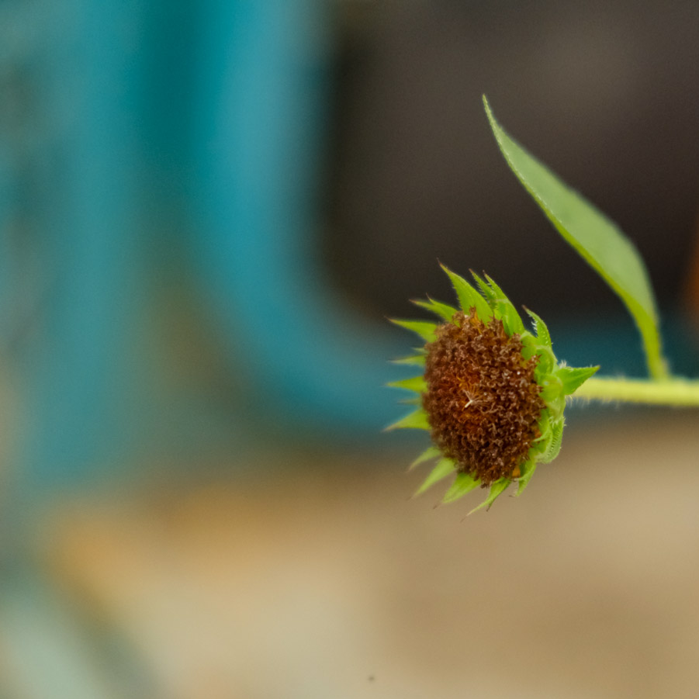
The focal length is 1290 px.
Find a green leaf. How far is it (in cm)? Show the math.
Location: (591, 241)
Endpoints: (482, 99), (666, 376)
Apparent span = sqrt((666 - 482)^2 + (376 - 99)^2) = 333 px
True span ≈ 4.4 cm
Depth = focal length * true span / apparent span = 1290 * 4.4 / 333 = 17.0 cm
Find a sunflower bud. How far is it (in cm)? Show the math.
Location: (486, 392)
Endpoints: (474, 274), (497, 496)
Apparent span = sqrt((497 - 474)^2 + (496 - 274)^2) = 223 px
True span ≈ 2.5 cm
Depth = focal length * true span / apparent span = 1290 * 2.5 / 223 = 14.5 cm
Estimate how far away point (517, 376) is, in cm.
14.5
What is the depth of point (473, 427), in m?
0.142
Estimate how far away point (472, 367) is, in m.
0.146
